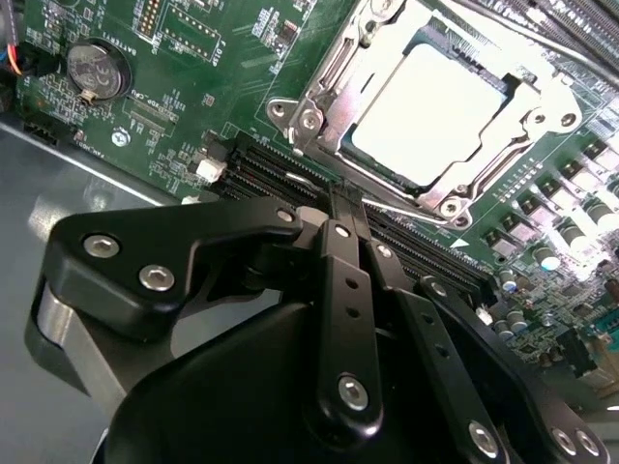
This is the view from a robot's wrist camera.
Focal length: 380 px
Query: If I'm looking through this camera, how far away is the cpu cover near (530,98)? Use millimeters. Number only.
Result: 133
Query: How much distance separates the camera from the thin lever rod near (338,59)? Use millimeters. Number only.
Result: 131
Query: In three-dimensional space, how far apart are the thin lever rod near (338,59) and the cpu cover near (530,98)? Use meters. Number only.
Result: 0.069
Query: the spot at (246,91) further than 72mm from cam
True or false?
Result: True
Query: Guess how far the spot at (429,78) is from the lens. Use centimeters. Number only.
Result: 13.1
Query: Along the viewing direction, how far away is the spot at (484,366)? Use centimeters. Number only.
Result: 9.6
